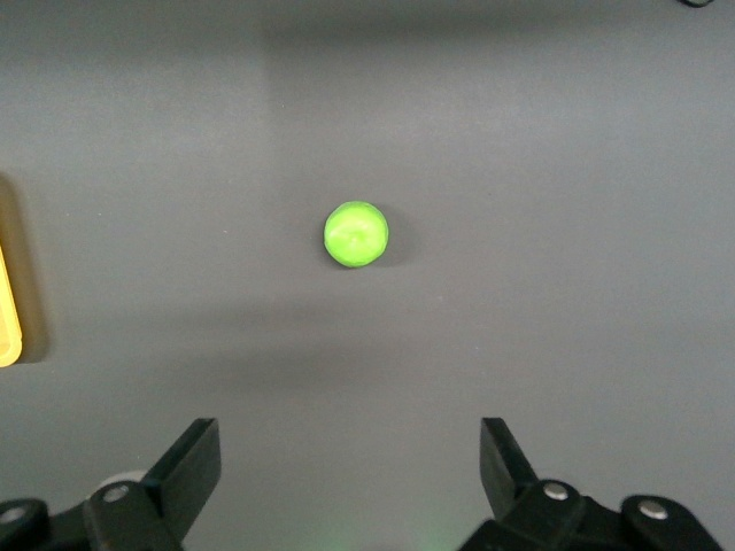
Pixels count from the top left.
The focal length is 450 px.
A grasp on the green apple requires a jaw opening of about 7.6 cm.
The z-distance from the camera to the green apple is 51.0 cm.
